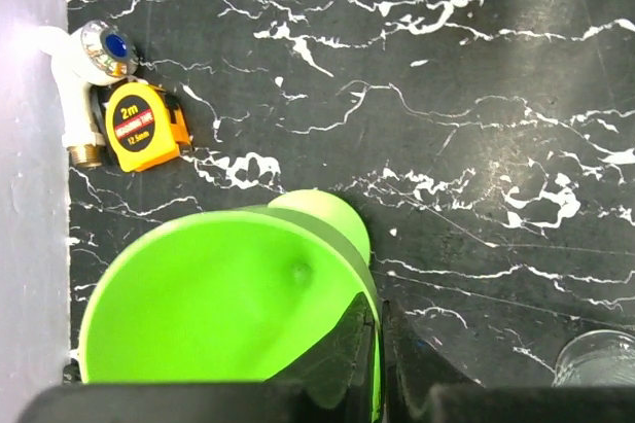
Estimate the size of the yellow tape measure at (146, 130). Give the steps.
Physical size: about 6.0 cm
Opposite edges: (128, 82), (159, 163)
Size in pixels = sqrt((159 - 128)^2 + (163 - 82)^2) = 87 px
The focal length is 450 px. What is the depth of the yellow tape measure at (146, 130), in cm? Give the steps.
Distance = focal length * physical size / size in pixels = 450 * 6.0 / 87 = 31.0 cm
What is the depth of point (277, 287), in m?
0.184
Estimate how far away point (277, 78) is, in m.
0.295
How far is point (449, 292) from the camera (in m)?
0.279
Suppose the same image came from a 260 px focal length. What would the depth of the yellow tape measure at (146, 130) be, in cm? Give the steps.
Distance = focal length * physical size / size in pixels = 260 * 6.0 / 87 = 17.9 cm
